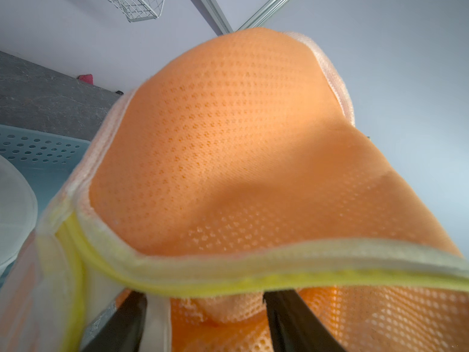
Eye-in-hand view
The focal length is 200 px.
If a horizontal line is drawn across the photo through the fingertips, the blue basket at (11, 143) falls above it.
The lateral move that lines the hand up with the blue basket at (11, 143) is 28.6 cm to the left.
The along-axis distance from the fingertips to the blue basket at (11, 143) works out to 21.4 cm.
